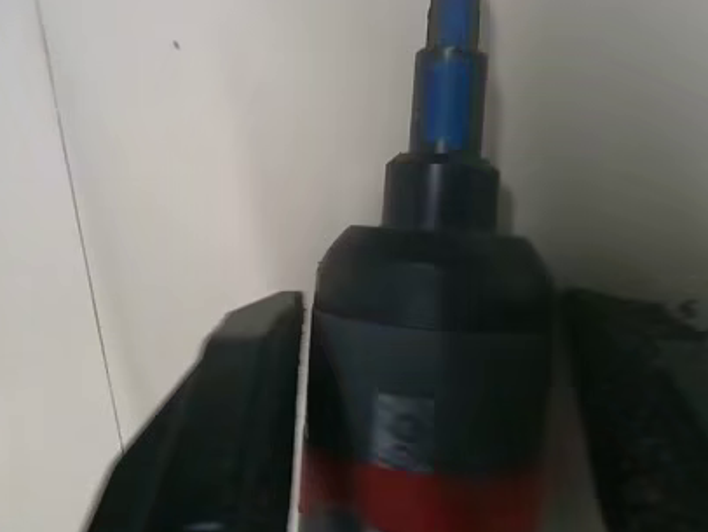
(1) What distance is the point at 56,211 from the camera at? (in millimeters)
Solution: 165
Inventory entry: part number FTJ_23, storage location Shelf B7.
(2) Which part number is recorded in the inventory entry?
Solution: FTJ_23
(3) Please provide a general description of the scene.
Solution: A dark, stepped cylindrical object with a narrow blue tip and a red section near its lower end lies between two black gripper fingers. The background is a pale, plain surface with a thin dark line running along the left side. The image is somewhat blurred, particularly towards the bottom.
(4) For this image, determine the depth of the point at 529,356. (in millimeters)
Solution: 86
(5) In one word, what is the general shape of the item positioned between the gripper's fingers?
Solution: Cylinder
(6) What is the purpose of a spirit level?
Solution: A spirit level is used to check whether a surface is perfectly horizontal or vertical.
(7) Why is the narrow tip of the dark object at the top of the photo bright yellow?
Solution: The tip is blue, not yellow.
